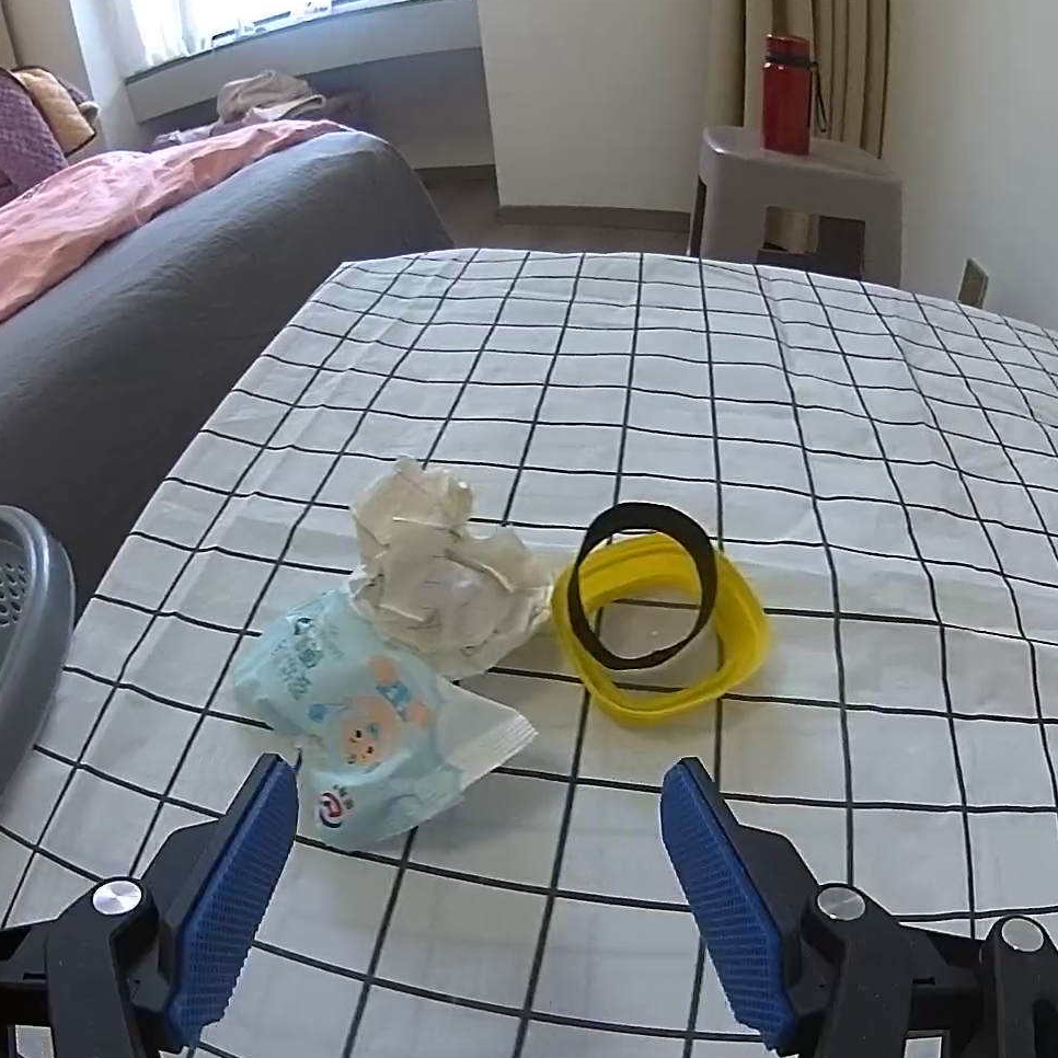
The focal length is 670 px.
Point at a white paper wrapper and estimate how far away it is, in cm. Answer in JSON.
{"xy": [452, 596], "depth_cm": 20.6}
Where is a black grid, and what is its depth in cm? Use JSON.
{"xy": [1030, 690], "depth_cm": 20.0}
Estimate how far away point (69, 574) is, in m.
0.288
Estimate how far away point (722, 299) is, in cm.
42.3
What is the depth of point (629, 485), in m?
0.300
